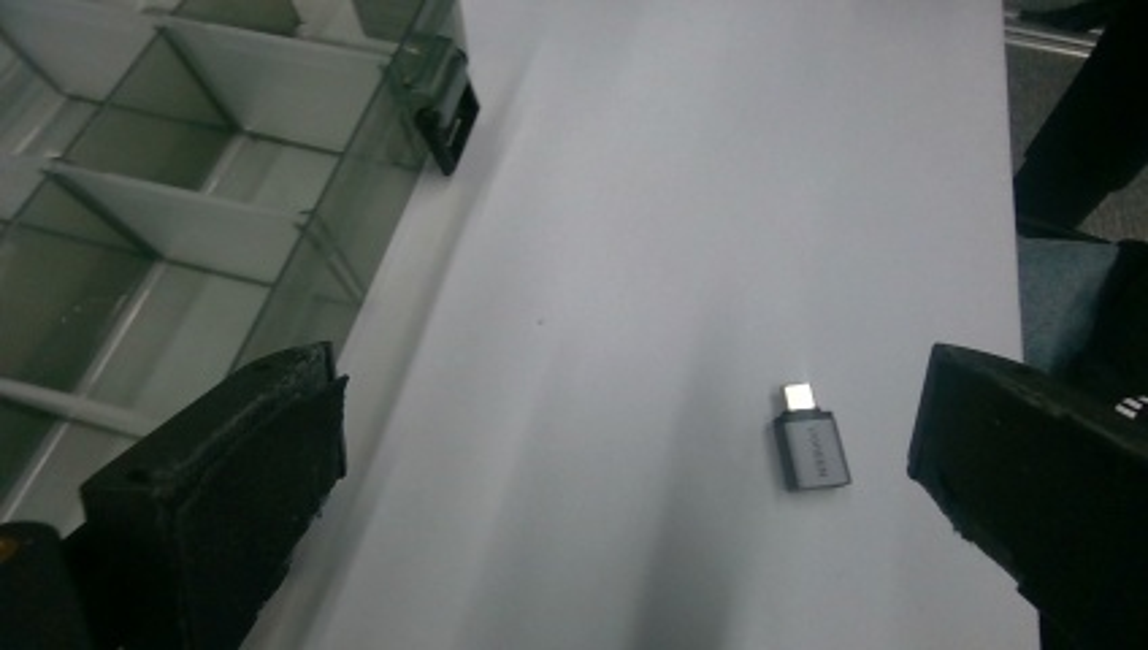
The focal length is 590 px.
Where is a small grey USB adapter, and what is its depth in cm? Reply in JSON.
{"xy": [816, 467], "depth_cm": 14.2}
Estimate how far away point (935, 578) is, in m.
0.136
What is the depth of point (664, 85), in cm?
19.7
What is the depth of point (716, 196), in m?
0.179
